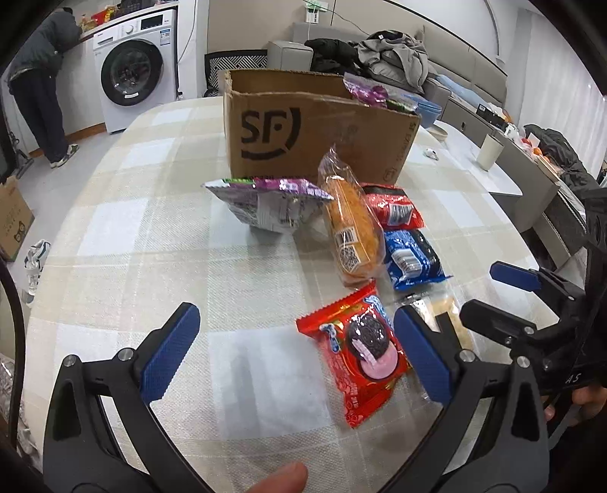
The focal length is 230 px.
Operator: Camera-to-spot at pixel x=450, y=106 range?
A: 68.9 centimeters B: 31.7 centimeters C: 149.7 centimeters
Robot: C: 149.7 centimeters
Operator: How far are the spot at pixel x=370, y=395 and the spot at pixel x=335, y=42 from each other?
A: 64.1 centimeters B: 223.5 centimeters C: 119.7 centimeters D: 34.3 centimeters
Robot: B: 223.5 centimeters
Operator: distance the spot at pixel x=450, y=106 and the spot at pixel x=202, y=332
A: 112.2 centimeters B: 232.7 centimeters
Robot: B: 232.7 centimeters
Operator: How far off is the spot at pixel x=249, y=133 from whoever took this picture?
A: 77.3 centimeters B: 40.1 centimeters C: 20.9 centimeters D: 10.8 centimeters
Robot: C: 20.9 centimeters
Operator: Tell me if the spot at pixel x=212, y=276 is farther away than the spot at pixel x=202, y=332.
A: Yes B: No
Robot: A: Yes
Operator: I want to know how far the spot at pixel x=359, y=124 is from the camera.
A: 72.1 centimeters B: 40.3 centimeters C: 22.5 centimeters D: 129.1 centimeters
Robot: C: 22.5 centimeters
